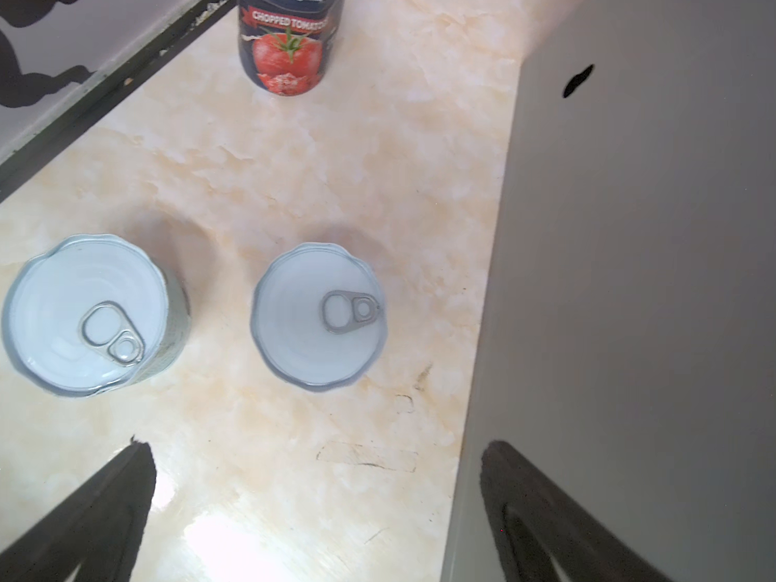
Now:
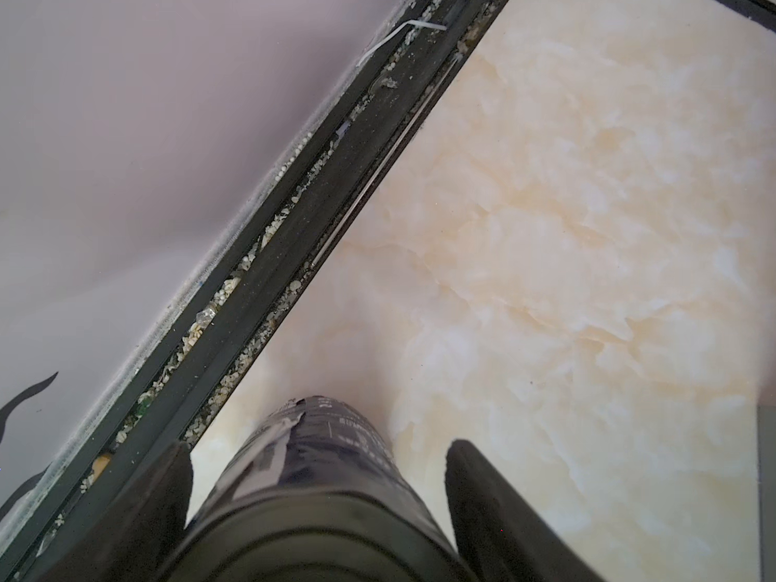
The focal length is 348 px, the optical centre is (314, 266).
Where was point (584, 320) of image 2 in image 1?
[441, 10]
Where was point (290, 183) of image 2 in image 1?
out of view
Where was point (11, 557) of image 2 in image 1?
[63, 121]
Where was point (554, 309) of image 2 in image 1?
[427, 2]
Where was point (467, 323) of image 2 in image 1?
out of view
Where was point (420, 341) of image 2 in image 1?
[352, 1]
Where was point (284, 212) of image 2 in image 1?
out of view
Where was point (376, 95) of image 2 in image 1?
out of view
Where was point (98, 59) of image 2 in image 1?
out of view
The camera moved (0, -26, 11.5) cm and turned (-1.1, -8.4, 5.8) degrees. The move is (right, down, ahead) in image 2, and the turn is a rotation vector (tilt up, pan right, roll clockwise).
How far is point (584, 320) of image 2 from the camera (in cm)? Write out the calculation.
In image 1: (441, 10)
Lens distortion: small, but non-square pixels can throw off triangulation
Depth by eye ≈ 17.6 cm
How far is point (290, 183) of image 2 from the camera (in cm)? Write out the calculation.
In image 1: out of view, so can't triangulate
Depth by eye ≈ 24.1 cm
